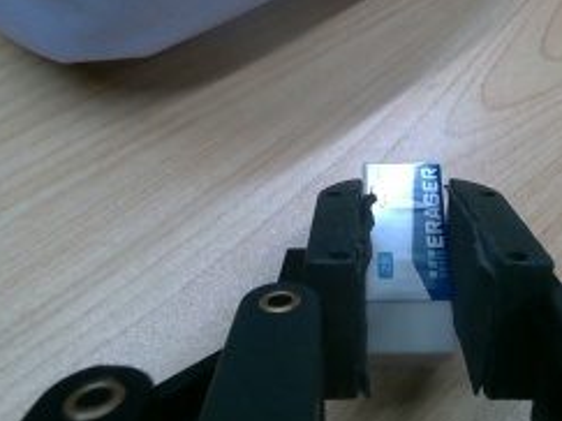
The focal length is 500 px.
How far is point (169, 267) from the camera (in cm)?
11.4
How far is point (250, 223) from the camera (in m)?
0.120
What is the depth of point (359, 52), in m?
0.153
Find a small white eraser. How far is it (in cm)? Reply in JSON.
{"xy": [408, 278], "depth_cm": 9.2}
